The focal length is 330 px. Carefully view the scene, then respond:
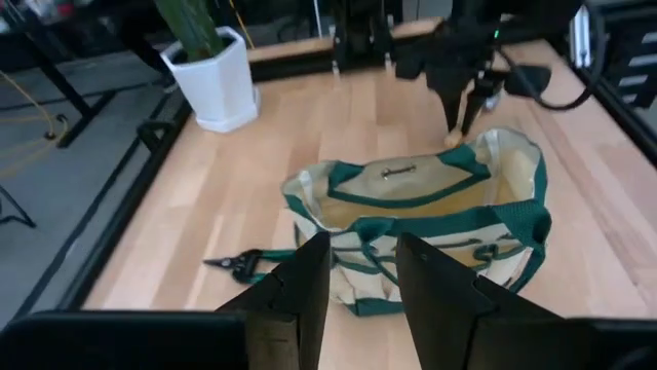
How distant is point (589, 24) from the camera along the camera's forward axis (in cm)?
56.5

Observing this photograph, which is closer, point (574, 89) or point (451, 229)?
point (451, 229)

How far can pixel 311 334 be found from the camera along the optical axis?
0.234 feet

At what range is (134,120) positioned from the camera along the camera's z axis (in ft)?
8.577

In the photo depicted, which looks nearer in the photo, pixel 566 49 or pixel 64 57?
pixel 566 49

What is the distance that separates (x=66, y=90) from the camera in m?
2.656

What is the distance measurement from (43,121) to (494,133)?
12.476 feet

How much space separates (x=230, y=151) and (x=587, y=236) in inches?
20.95

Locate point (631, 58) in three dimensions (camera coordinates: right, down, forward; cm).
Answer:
(58.4, -25.3, 64.1)

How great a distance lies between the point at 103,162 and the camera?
7.522 ft

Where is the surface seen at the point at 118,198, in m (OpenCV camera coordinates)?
(-1.287, 0.062, 1.994)

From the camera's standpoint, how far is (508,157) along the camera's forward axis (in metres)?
0.276

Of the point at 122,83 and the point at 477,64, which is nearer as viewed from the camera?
the point at 477,64

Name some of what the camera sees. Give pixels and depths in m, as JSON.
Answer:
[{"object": "shears", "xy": [239, 263], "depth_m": 0.420}]

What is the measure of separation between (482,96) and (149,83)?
332.3 centimetres

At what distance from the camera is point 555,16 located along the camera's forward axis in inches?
12.79

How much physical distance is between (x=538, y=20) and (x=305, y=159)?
1.146 feet

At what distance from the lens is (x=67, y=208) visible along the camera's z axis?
2033mm
